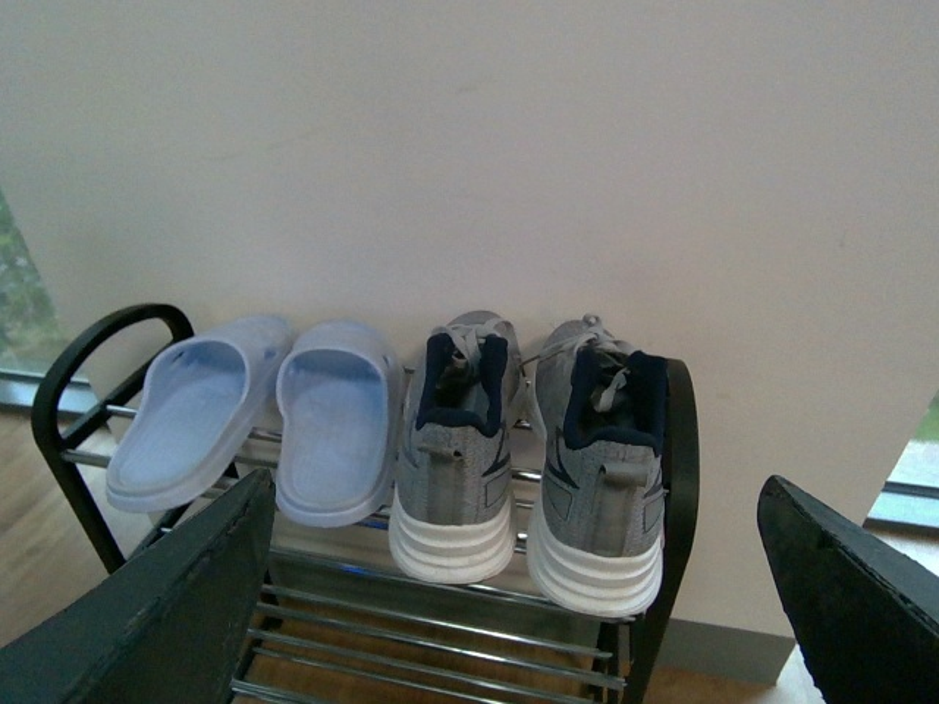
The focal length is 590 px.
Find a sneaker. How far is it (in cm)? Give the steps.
Location: (594, 531)
Edges: (544, 464), (658, 468)
Apparent size = √((658 - 544)² + (468 - 464)²) = 114 px
True size ≈ 6.9 cm
Distance = focal length · true size / apparent size = 590 · 6.9 / 114 = 35.7 cm
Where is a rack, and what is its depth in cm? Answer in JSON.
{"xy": [344, 627], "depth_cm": 83.0}
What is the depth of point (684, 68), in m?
0.42
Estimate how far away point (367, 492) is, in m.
0.42
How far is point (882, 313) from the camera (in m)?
0.48
